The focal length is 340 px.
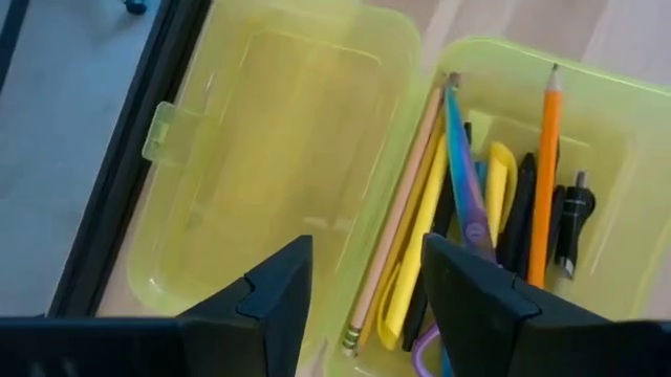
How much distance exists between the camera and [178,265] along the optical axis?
0.24m

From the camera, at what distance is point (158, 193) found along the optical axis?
0.783 ft

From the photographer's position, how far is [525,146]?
0.21 metres

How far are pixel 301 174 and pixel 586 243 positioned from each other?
183mm

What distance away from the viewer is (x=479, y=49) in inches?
8.46

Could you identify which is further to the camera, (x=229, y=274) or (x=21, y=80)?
(x=21, y=80)

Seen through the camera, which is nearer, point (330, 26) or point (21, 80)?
point (330, 26)

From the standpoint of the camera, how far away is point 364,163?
223mm

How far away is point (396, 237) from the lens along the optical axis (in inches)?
8.59

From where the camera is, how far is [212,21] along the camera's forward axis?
0.23 meters

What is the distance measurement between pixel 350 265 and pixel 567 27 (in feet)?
0.66

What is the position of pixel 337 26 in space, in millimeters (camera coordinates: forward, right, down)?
(227, -1, -111)

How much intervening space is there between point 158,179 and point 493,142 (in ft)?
0.74

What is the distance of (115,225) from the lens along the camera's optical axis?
0.24 m

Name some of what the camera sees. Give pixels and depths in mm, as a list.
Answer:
- tan pencil (404,199): 218 mm
- orange pencil (545,179): 182 mm

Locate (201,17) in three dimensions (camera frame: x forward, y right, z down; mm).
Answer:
(233, -95, -121)

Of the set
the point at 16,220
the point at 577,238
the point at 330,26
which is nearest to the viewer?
the point at 577,238
